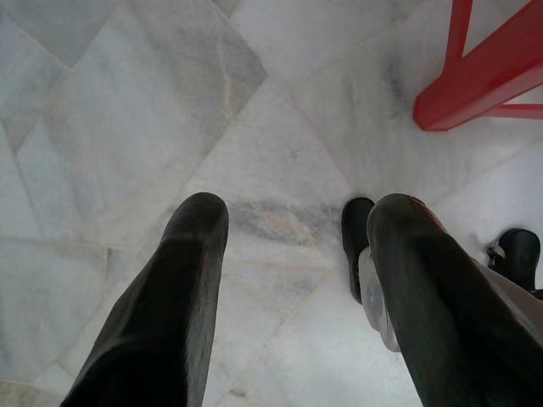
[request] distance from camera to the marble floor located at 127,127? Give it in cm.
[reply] About 68.5 centimeters from the camera.
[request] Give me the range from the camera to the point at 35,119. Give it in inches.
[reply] It's 27.9 inches away.
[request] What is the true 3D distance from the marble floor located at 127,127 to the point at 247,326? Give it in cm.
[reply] Around 46.1 centimeters.
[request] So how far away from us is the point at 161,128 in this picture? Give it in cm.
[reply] 67.6 centimeters.
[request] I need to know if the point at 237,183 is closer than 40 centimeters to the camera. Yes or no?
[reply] no
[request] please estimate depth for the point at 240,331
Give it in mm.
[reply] Maybe 683 millimeters.
